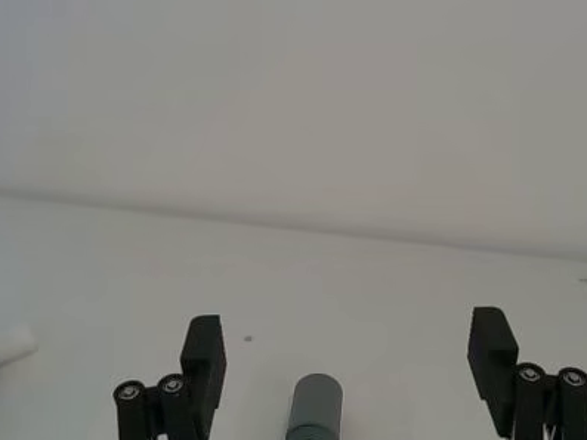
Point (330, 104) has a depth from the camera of 45 cm.
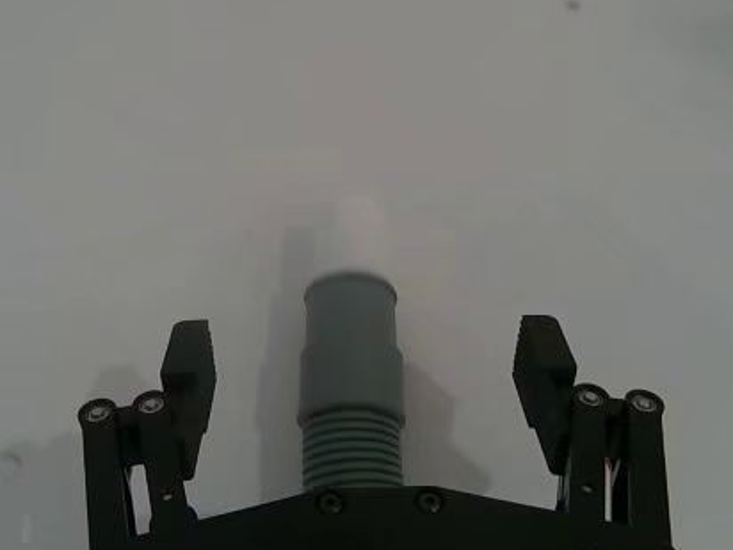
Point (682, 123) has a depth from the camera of 24 cm.
